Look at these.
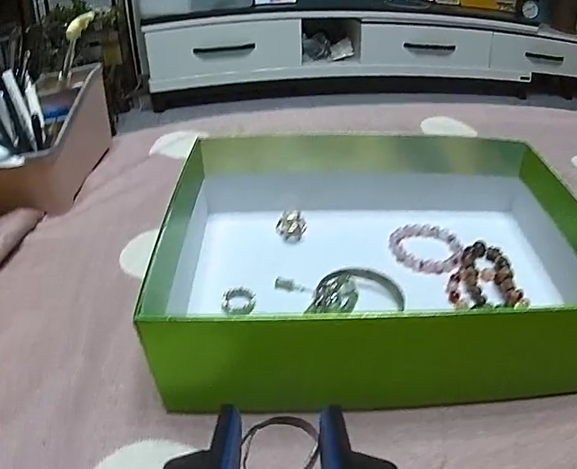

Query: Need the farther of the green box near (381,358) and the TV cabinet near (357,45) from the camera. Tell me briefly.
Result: The TV cabinet, by depth.
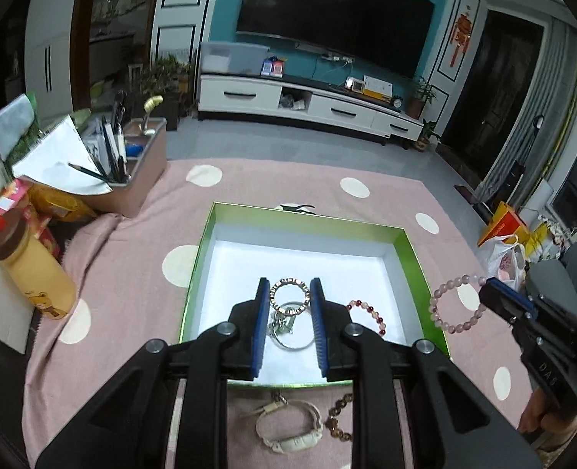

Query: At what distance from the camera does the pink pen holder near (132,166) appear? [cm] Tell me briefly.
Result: It's about 30.6 cm away.
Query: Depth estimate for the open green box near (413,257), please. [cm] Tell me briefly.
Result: The depth is 29.5 cm.
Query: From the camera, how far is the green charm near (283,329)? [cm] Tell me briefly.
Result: 26.1 cm or so.
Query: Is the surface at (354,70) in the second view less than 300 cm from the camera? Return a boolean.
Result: True
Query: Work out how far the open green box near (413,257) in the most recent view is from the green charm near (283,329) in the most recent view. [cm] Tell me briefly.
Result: Roughly 19.8 cm.
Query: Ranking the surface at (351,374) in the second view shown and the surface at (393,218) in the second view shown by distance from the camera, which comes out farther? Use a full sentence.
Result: The surface at (393,218) in the second view shown lies farther out.
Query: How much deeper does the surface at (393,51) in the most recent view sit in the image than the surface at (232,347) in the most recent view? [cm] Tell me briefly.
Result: Around 142.6 cm deeper.
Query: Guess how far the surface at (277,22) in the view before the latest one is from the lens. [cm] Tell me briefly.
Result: Roughly 176.1 cm.
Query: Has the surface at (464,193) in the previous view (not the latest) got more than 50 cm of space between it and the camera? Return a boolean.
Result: False
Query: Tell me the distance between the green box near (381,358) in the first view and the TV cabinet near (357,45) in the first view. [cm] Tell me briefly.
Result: About 187.5 cm, straight-line.
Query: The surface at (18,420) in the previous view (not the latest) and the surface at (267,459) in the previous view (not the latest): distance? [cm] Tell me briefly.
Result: 15.3 cm
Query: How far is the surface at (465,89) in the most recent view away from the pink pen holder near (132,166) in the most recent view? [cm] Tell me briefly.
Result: Straight line: 317.7 cm.
